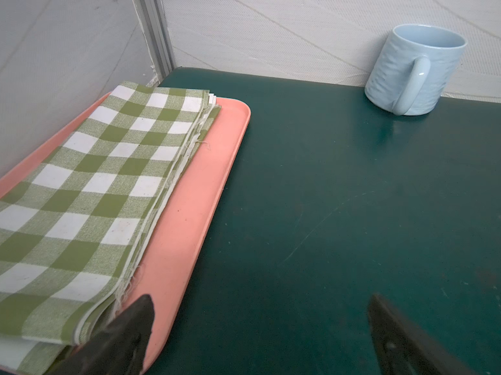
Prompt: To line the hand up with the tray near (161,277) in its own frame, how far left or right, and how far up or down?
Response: left 77 millimeters, then down 48 millimeters

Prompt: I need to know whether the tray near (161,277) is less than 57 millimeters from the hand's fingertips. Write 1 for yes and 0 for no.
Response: 0

